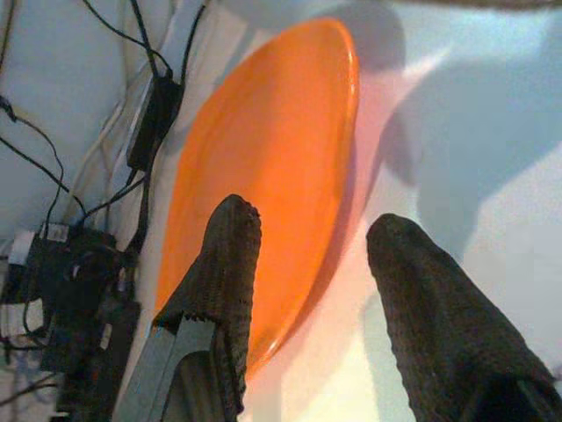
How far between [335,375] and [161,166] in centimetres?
37.3

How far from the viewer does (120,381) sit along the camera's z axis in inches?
14.19

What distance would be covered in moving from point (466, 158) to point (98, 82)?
1.614 feet

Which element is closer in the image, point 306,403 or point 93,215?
point 306,403

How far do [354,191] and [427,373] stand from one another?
9.6 centimetres

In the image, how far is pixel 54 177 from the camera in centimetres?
50.6

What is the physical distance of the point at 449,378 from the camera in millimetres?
60

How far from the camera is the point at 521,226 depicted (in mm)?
97

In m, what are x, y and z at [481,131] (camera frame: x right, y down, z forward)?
(0.064, -0.028, 0.113)

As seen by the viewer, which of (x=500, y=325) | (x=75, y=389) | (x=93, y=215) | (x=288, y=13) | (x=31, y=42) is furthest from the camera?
(x=93, y=215)

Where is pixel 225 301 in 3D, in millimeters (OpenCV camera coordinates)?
(-11, 16, 67)

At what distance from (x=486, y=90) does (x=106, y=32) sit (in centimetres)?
47.2

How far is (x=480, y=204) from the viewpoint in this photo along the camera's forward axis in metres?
0.108

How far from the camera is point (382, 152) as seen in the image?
0.146 meters

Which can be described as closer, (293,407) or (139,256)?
(293,407)

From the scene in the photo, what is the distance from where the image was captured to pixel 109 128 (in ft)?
1.609

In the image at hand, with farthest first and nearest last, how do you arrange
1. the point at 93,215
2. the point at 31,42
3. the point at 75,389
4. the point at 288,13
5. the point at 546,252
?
1. the point at 93,215
2. the point at 31,42
3. the point at 75,389
4. the point at 288,13
5. the point at 546,252

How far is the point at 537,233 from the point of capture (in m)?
0.093

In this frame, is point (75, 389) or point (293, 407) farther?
point (75, 389)

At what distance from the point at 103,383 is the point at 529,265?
389 mm

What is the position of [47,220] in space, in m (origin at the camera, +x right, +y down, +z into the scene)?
(-0.339, 0.004, 0.499)

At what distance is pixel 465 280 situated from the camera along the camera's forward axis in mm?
71

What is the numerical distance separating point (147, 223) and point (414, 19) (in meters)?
0.364
